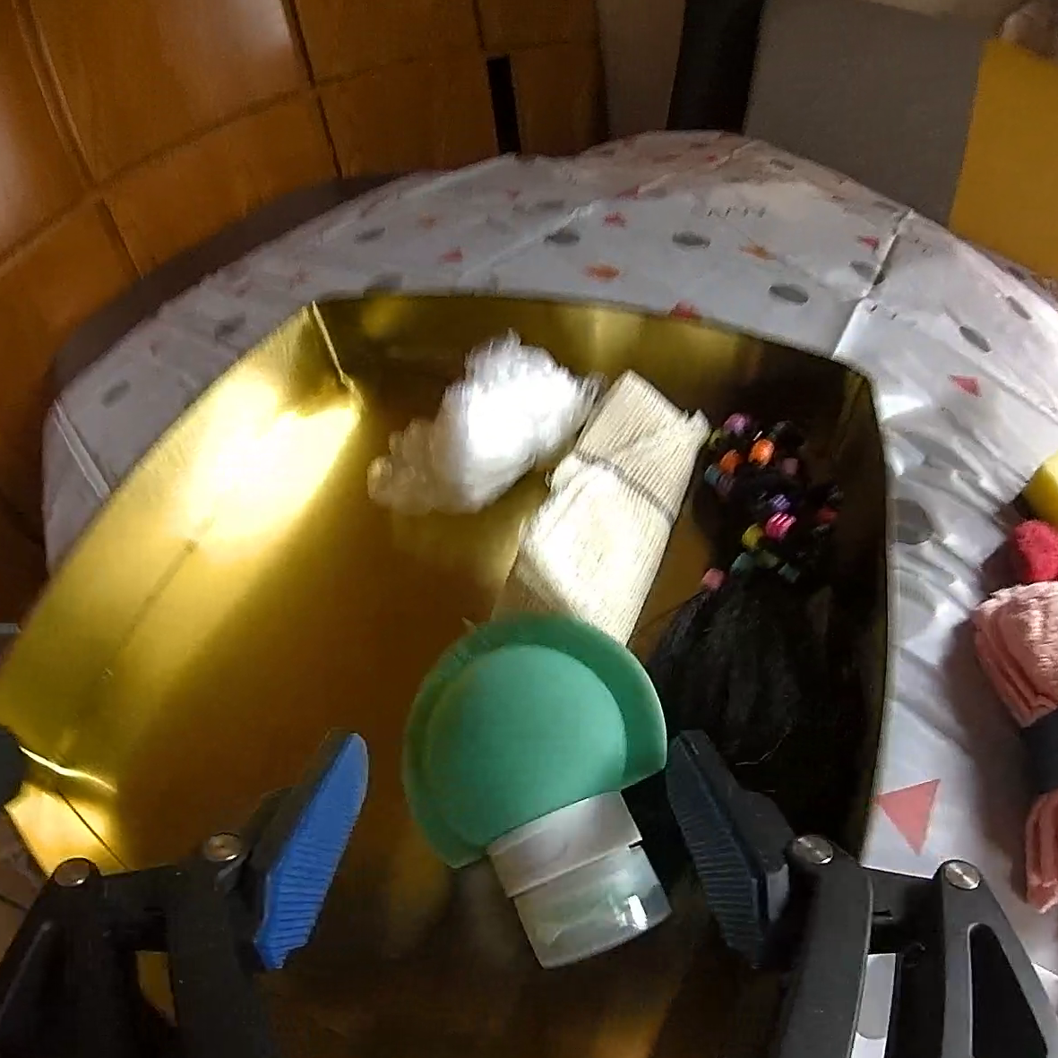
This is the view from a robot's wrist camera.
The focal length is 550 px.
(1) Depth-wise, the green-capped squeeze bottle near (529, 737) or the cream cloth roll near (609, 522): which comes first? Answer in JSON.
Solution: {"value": "green-capped squeeze bottle"}
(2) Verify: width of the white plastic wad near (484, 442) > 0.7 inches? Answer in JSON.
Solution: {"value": true}
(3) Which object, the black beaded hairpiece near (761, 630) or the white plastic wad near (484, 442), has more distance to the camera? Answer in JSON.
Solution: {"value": "white plastic wad"}
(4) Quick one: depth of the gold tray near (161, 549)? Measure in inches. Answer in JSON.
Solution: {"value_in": 9}
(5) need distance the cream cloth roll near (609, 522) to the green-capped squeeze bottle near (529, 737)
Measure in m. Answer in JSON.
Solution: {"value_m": 0.07}
